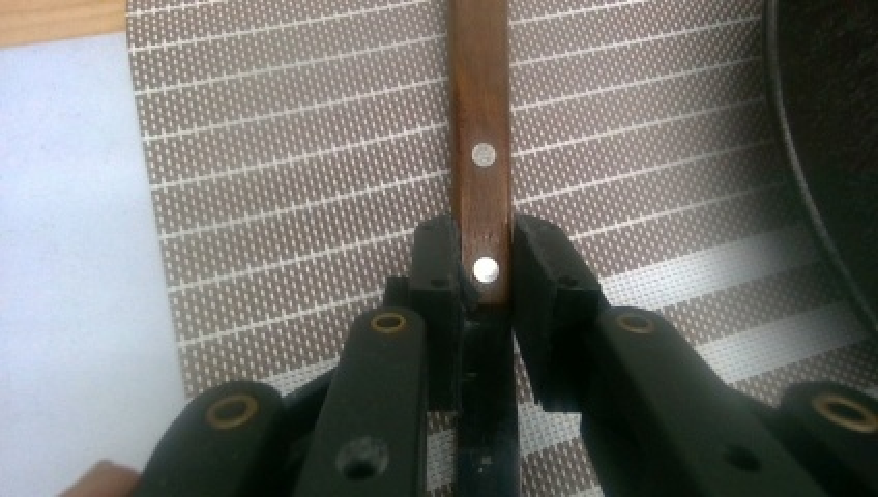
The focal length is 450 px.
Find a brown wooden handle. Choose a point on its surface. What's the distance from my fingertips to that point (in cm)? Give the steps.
Where the fingertips would meet: at (479, 256), depth ≈ 11.2 cm
Brown wooden handle: at (477, 189), depth ≈ 9.8 cm
Ahead = object depth − fingertip depth = 9.8 − 11.2 = -1.4 cm
Right of the fingertips ≈ -0.2 cm
Down from the fingertips ≈ -1.5 cm
Distance = √(ahead² + right² + down²) = √((-1.4)² + (-0.2)² + (-1.5)²) = 2.1 cm
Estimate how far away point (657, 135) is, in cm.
12.7
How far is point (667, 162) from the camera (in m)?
0.125
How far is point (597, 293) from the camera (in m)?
0.073
